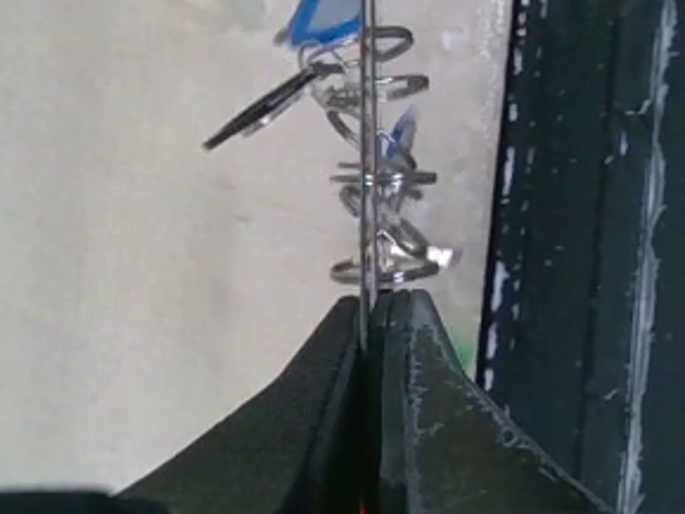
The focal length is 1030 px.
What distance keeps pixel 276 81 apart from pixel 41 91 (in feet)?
0.282

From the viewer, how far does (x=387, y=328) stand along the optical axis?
0.416 ft

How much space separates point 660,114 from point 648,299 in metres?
0.076

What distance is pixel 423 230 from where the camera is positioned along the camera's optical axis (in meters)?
0.405

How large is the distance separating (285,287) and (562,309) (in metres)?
0.111

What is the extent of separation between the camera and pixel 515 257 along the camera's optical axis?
0.407 meters

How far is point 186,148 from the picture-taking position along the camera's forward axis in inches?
15.37

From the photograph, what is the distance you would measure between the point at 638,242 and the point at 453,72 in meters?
0.103

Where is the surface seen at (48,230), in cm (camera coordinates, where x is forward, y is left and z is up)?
(38.5, 10.6, 1.1)

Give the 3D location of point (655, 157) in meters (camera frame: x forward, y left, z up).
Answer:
(0.410, -0.129, 0.041)

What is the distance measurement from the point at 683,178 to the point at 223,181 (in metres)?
0.186

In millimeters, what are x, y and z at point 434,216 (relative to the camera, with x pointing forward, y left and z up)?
(405, -37, 17)

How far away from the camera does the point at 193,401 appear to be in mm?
394

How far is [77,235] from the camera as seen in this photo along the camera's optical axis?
38.6cm

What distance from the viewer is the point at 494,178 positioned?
408mm

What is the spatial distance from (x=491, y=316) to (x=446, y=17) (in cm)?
12.1

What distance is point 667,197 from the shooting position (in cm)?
41.0

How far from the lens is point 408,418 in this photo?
98mm
